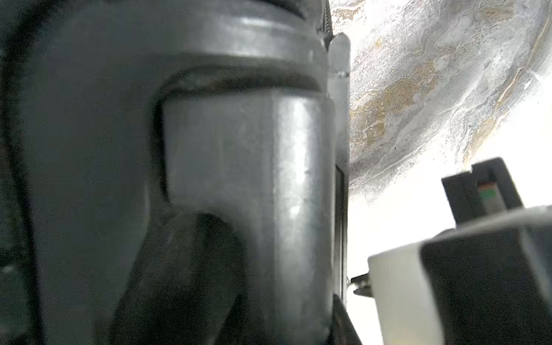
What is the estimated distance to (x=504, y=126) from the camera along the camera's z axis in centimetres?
22.9

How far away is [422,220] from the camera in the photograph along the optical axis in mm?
245

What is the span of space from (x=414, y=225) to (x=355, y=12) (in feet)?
0.673

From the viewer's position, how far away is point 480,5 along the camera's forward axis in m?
0.220

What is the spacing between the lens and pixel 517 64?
222 millimetres

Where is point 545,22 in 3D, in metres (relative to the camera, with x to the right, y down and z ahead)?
(0.255, -0.132, 0.216)

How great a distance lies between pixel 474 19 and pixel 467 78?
51mm

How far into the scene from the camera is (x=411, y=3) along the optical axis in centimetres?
22.6

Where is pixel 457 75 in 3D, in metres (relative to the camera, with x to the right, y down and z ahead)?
(0.176, -0.088, 0.228)

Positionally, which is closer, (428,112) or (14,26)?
(14,26)

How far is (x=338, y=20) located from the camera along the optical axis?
9.23 inches

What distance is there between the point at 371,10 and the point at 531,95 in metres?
0.174

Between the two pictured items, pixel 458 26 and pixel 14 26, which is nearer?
pixel 14 26

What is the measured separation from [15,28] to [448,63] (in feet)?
0.948

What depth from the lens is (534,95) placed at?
22.3 cm

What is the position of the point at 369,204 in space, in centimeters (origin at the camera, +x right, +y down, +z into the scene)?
(9.7, 3.0, 24.9)

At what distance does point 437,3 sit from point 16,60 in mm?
296

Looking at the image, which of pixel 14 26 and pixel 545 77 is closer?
pixel 14 26

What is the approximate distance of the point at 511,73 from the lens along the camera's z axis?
0.223 metres

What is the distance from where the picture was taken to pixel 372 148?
242 millimetres

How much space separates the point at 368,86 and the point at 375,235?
14.1cm
